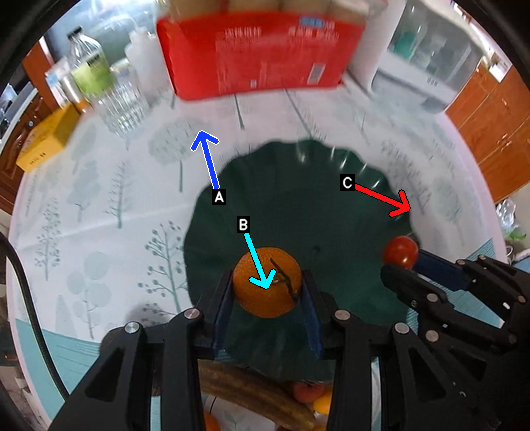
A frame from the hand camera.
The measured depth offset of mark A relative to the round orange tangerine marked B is 143 mm.
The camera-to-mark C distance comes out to 194 mm.
